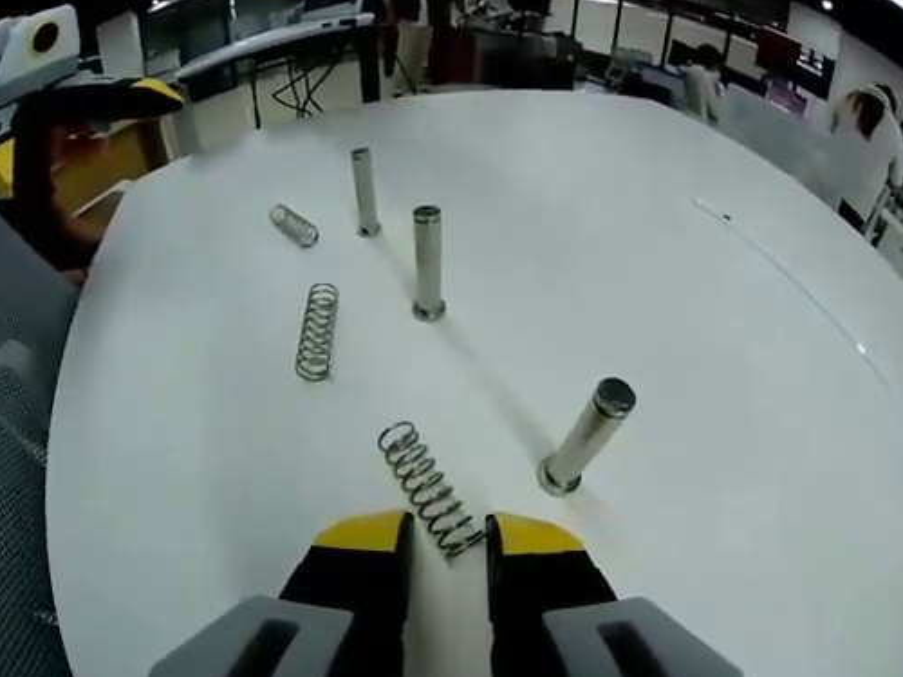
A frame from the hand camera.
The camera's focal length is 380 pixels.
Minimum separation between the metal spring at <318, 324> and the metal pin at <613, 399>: 3.9 inches
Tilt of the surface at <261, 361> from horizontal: 0 degrees
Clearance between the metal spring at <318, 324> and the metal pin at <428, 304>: 1.6 inches
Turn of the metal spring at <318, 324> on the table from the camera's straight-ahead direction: 9 degrees
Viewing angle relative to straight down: 42 degrees
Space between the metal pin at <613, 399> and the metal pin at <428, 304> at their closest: 3.5 inches
